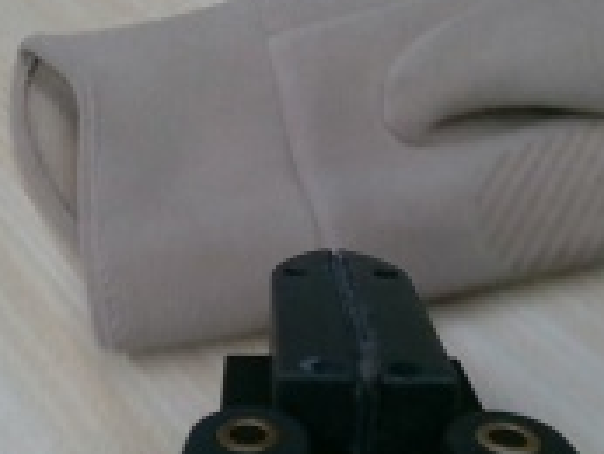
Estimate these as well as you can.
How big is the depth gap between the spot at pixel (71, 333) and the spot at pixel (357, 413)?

0.07 m.

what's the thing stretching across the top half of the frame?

a beige fabric glove

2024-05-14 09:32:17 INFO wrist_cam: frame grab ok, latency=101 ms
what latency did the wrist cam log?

101 ms

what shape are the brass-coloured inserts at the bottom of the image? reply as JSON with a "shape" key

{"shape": "ring"}

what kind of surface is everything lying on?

pale, wood-look surface

